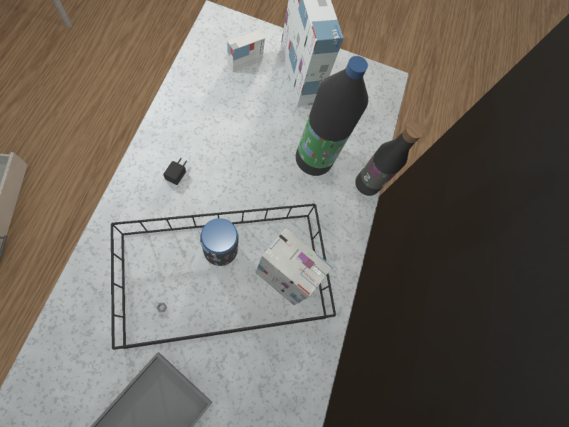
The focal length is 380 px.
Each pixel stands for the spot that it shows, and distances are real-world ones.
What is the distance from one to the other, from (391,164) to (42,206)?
1511mm

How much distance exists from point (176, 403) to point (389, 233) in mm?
927

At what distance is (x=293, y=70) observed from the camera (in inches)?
34.21

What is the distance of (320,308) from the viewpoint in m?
0.752

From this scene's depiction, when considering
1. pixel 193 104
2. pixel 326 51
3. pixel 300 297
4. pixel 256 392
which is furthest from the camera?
pixel 193 104

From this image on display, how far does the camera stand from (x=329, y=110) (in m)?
0.623

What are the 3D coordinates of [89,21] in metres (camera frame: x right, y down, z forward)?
(-0.991, -0.973, 1.914)

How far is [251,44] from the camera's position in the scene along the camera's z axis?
33.36 inches

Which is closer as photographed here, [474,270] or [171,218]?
[171,218]

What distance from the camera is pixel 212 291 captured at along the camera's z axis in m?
0.734

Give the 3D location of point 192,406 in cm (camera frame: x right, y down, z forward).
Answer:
(-16.2, 33.9, 66.4)

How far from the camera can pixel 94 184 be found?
1653mm

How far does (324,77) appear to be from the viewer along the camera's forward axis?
31.86 inches

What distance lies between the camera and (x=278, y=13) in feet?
6.890

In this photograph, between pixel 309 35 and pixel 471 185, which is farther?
pixel 471 185

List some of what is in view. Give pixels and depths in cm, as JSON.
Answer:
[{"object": "jar", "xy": [220, 241], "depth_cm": 65.2}, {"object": "charger", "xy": [175, 172], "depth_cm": 77.3}, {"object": "bottle", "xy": [333, 117], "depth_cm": 63.0}, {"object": "box", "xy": [292, 267], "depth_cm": 60.5}]

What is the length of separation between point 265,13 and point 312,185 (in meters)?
1.642

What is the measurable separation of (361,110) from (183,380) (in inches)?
21.87
